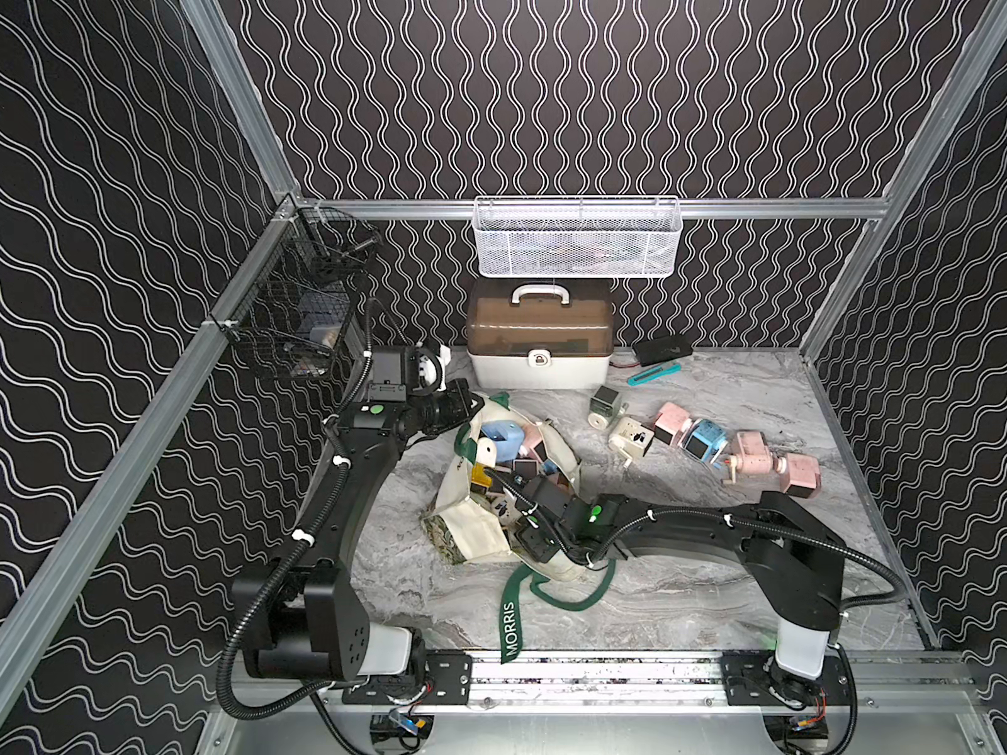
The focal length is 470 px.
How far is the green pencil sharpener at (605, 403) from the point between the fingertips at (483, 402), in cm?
29.9
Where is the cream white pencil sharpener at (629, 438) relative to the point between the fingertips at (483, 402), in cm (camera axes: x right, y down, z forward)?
28.3, 7.8, 17.6
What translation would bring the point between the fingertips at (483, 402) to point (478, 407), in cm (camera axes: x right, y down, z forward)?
-0.4, 0.8, -2.6
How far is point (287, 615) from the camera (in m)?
0.458
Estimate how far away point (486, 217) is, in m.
0.943
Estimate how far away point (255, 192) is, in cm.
86.3
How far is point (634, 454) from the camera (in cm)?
101.4
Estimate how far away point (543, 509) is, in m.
0.648
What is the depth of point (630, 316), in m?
1.198
